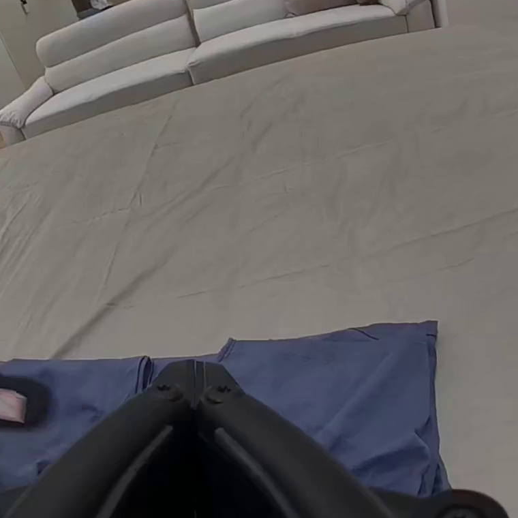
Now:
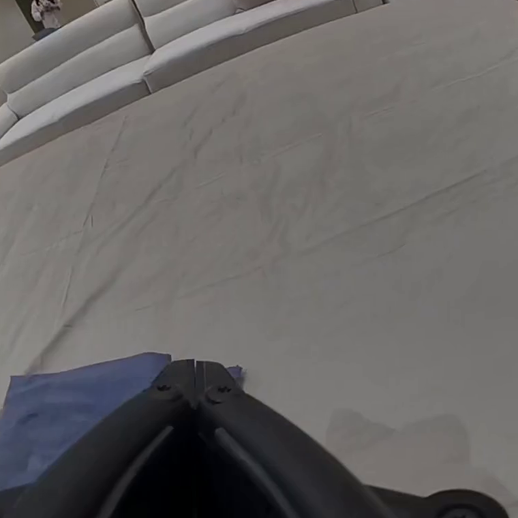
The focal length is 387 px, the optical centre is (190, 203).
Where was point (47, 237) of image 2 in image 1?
[88, 210]
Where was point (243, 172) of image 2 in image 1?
[306, 169]
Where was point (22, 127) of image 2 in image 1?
[57, 103]
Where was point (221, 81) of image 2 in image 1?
[278, 79]
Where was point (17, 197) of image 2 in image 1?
[55, 167]
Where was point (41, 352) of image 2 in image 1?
[80, 328]
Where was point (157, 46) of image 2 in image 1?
[203, 40]
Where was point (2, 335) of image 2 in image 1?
[33, 305]
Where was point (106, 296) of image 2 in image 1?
[156, 276]
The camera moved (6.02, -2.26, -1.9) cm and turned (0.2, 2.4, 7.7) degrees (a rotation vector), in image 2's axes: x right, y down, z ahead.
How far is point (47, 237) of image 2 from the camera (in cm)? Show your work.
In image 1: (88, 210)
Lens distortion: too large to triangulate
Estimated depth ≈ 68.6 cm
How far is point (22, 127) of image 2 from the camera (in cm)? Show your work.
In image 1: (57, 103)
Lens distortion: too large to triangulate
Estimated depth ≈ 235.1 cm
